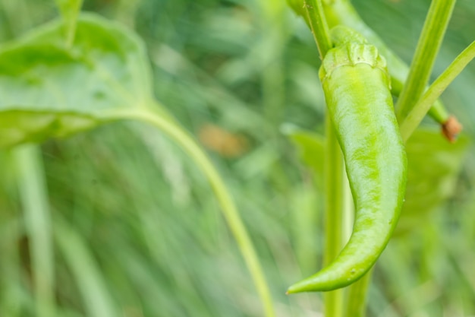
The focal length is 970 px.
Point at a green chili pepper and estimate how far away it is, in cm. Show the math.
Position in the image: (361, 154)
Edge pixels: (361, 36), (361, 275)
Apparent size = 275 − 36 = 239 px
Physical size ≈ 8.0 cm
Depth = focal length × physical size ÷ apparent size = 970 × 8.0 ÷ 239 = 32.5 cm
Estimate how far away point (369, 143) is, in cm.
32.6
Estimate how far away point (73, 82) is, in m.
0.479
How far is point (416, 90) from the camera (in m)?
0.362
